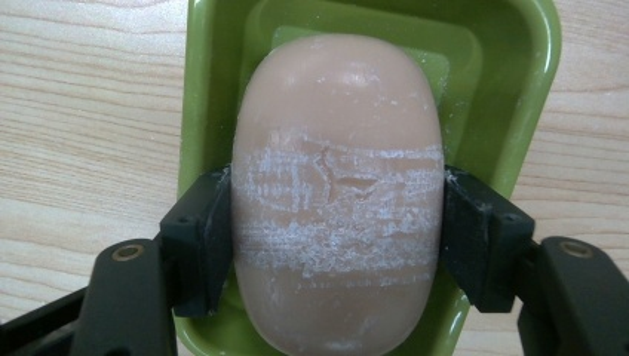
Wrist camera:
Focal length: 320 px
Which of the two, point (165, 206) or the soap bar seen at (338, 193), is further from the camera?
Answer: Point (165, 206)
Which of the two, the green soap dish seen at (519, 88) or point (39, 71), is further from the camera?
Answer: Point (39, 71)
Which of the two, point (224, 221) or point (600, 171), is further from the camera?
Answer: Point (600, 171)
Which of the two, point (613, 180) or point (325, 245), is further from the camera?
Answer: Point (613, 180)
How far does point (321, 241) lie from the point of view of this shot? Answer in inches.
Answer: 2.9in
